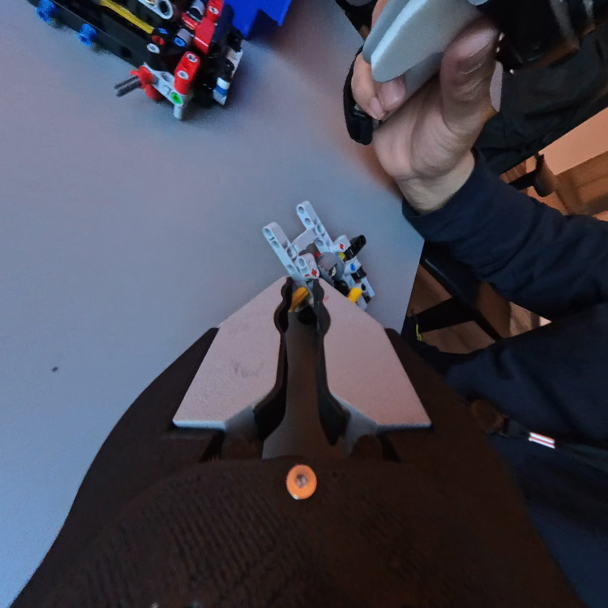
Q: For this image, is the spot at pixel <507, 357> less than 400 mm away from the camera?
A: yes
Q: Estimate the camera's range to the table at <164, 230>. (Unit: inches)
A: Roughly 5.3 in.
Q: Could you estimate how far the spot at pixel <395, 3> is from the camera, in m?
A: Looks like 0.097 m.
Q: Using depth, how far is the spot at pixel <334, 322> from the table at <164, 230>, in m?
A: Looks like 0.103 m.
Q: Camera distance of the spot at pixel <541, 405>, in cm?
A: It's 21.4 cm away.
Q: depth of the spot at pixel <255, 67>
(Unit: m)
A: I'd estimate 0.202 m.
